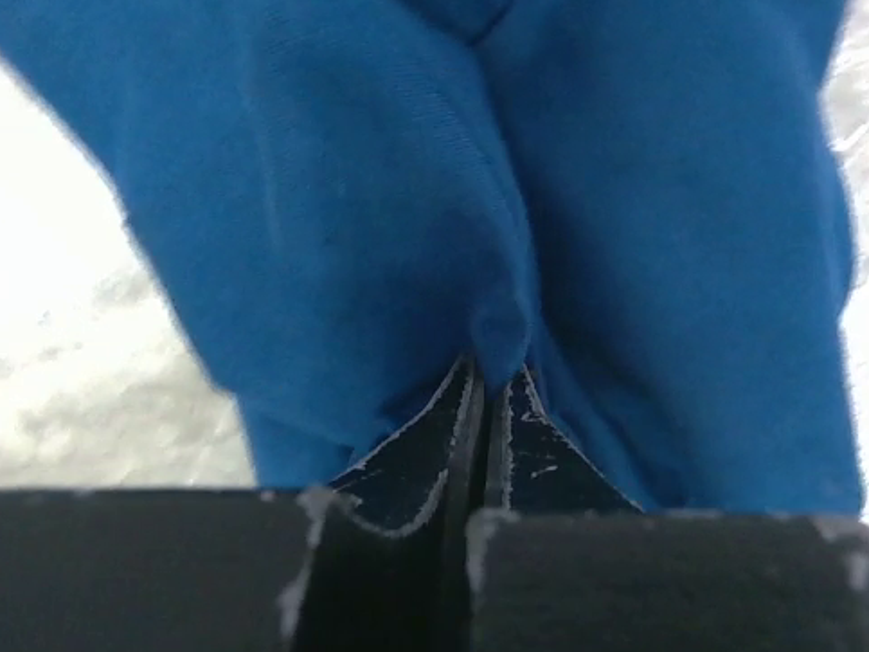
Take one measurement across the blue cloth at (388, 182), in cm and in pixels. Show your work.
True span ≈ 16.1 cm
Edge pixels: (114, 182), (841, 182)
Apparent span = 841 − 114 = 727 px
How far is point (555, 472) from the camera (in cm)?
8.6
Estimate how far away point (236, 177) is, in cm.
14.3
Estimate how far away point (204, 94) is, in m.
0.14
